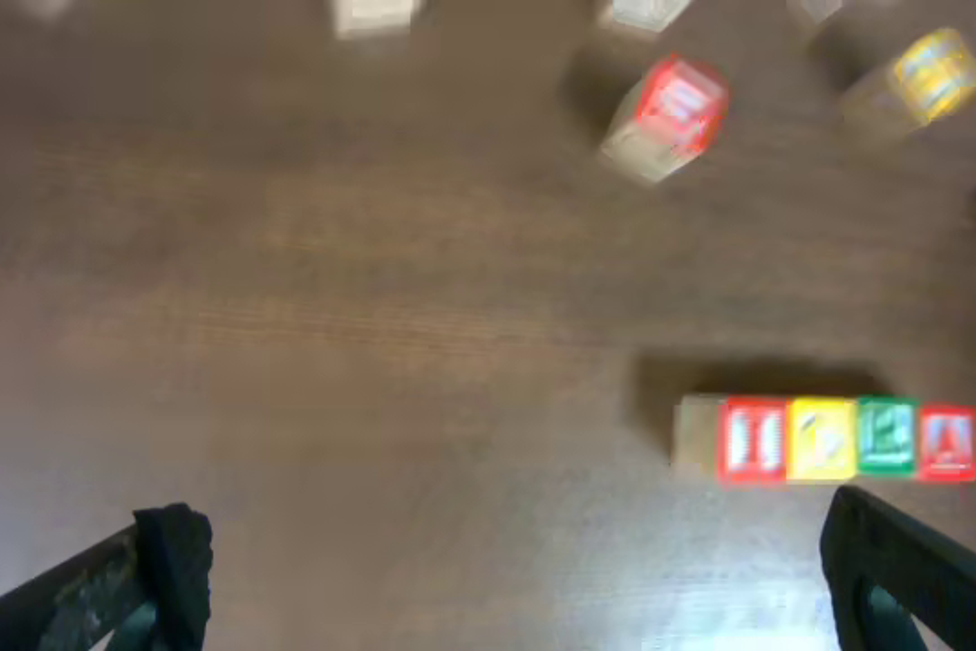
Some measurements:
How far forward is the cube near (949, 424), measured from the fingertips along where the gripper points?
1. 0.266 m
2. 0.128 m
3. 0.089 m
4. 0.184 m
2
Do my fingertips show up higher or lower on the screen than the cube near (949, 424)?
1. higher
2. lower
2
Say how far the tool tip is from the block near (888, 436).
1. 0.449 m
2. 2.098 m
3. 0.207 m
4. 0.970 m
3
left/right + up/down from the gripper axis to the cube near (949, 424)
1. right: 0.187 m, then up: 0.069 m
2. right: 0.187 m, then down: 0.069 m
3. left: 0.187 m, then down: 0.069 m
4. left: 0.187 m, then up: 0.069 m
2
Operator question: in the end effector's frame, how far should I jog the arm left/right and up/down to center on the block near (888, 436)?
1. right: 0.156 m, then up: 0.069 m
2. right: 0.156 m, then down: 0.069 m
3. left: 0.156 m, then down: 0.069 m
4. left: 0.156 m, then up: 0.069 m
2
